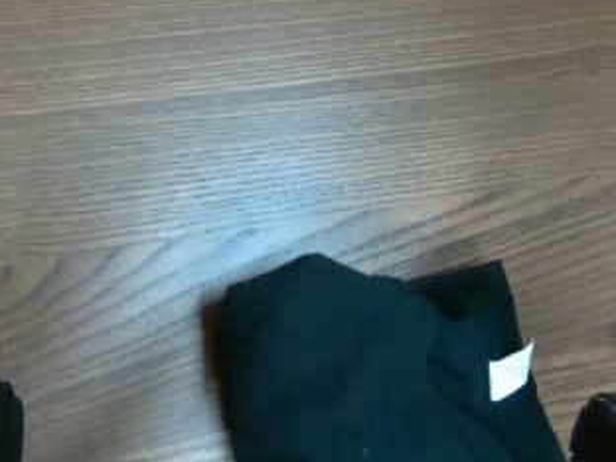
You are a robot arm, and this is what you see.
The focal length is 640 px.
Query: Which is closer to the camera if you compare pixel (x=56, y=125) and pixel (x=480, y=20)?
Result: Pixel (x=56, y=125)
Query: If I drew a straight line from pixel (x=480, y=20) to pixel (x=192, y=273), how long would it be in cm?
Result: 28.6 cm
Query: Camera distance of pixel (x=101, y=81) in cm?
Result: 40.0 cm
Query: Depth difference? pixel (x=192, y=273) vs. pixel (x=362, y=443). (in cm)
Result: 6.5 cm
